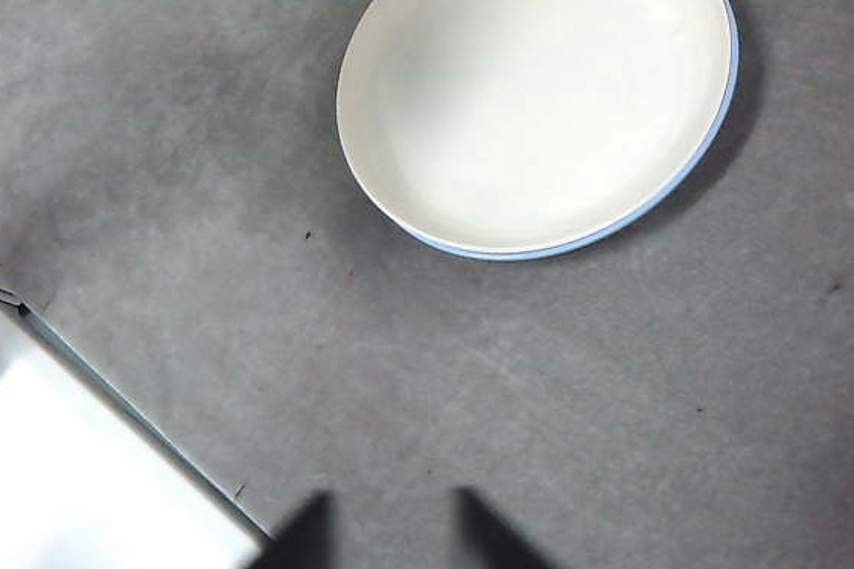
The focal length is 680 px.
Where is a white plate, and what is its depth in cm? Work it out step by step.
Pixel: (532, 107)
Opposite edges: (337, 122), (722, 122)
Size in the image = 722 - 337 = 385 px
Physical size: about 20.4 cm
Distance = focal length * physical size / size in the image = 680 * 20.4 / 385 = 36.0 cm
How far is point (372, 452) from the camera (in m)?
0.366
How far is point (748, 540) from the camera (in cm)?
28.9
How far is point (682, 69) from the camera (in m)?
0.344
